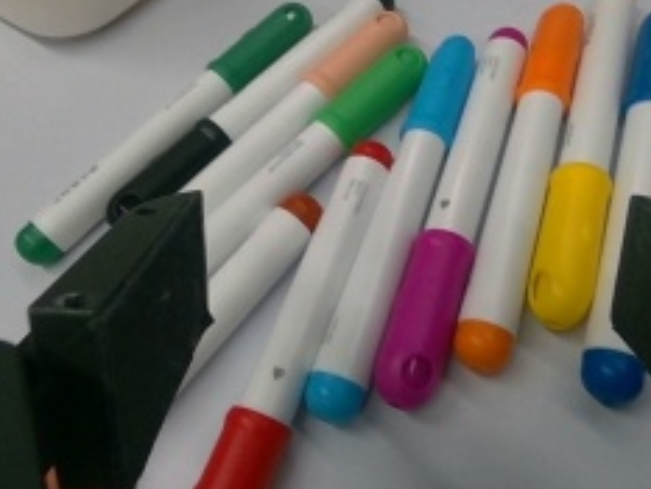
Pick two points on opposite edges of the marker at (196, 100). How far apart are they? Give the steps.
True size ≈ 13.6 cm
Endpoints: (23, 258), (300, 6)
Size in pixels = √((300 - 23)² + (258 - 6)²) = 374 px
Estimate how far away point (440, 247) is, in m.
0.168
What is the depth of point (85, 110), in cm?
24.6
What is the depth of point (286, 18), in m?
0.239
